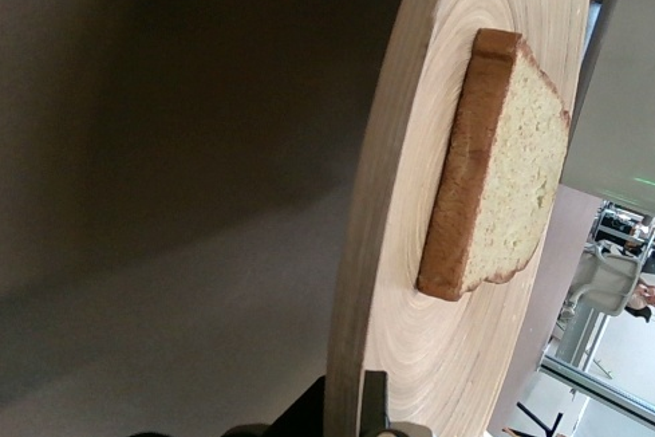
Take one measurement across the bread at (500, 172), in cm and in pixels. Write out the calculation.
Real span ≈ 8.9 cm
Edge pixels: (471, 288), (531, 51)
Span in the image = √((531 - 471)² + (288 - 51)²) = 244 px
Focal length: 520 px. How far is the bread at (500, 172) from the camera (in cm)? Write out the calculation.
Distance from the camera = focal length × real span / span in the image = 520 × 8.9 / 244 = 19.0 cm
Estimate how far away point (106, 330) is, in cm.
17.4
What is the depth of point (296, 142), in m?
0.224
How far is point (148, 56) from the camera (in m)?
0.153
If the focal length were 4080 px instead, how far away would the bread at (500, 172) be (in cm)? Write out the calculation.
Distance from the camera = focal length × real span / span in the image = 4080 × 8.9 / 244 = 148.8 cm
